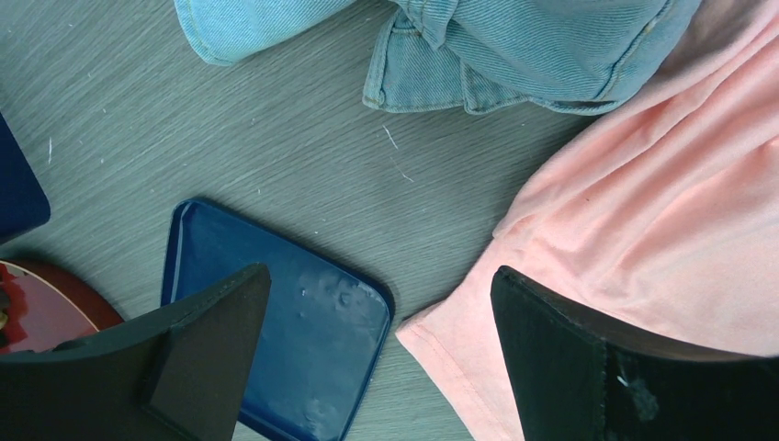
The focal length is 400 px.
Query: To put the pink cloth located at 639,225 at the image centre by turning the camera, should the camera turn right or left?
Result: right
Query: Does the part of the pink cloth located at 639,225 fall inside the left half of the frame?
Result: no
